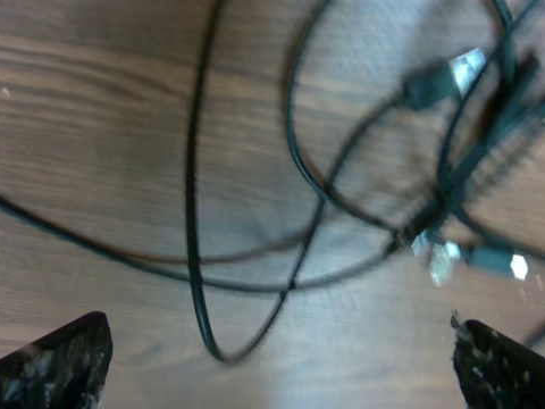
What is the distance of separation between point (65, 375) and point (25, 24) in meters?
0.139

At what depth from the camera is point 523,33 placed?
0.458 feet

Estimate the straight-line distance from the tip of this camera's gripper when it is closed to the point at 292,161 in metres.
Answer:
0.091

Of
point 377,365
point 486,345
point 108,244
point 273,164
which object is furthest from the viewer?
point 377,365

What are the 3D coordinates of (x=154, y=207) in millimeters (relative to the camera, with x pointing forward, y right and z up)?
(183, -57, -1)

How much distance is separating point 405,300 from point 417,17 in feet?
0.462

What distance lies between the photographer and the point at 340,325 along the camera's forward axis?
211mm

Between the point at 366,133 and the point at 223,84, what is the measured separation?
65 mm

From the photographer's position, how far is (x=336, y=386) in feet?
0.771

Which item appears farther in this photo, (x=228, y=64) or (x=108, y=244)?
(x=108, y=244)

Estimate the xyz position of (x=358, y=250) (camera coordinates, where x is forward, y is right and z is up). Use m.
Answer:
(0.188, 0.044, -0.024)

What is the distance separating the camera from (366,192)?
0.568 feet

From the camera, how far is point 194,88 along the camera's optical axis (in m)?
0.156

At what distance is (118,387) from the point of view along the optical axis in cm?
24.5

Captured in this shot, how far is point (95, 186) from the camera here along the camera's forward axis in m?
0.179

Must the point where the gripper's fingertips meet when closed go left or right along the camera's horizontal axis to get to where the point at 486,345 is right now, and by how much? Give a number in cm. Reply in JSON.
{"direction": "right", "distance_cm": 4.5}

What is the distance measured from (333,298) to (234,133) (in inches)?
4.11

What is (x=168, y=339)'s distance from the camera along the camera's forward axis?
0.222 meters

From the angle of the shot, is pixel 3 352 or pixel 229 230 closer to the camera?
pixel 229 230

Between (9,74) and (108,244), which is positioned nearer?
(9,74)

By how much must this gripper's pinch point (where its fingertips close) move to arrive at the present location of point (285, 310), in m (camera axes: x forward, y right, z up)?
(0.113, 0.004, -0.026)

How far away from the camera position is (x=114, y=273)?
0.663 ft

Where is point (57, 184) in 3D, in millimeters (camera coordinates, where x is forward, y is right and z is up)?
(180, -103, 9)

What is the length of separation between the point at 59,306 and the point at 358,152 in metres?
0.187

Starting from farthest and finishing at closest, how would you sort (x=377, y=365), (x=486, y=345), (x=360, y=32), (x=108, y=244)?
(x=377, y=365) > (x=108, y=244) > (x=360, y=32) > (x=486, y=345)

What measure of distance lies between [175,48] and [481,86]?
5.00 inches

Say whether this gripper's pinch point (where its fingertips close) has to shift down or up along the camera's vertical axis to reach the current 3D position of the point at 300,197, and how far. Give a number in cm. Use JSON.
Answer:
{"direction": "up", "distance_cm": 3.7}
